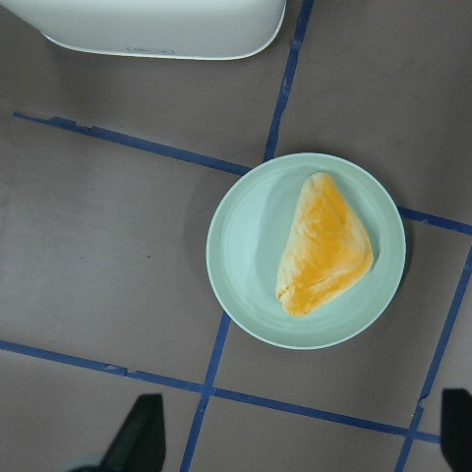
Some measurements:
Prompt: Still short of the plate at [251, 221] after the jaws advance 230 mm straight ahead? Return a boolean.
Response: true

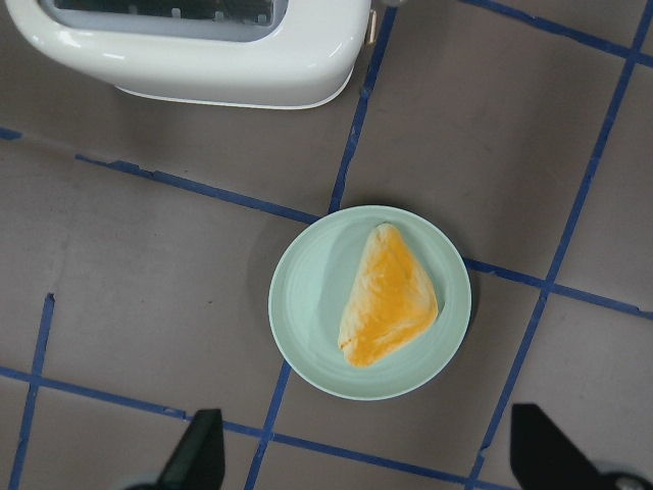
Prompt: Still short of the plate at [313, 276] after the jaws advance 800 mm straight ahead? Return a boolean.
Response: false

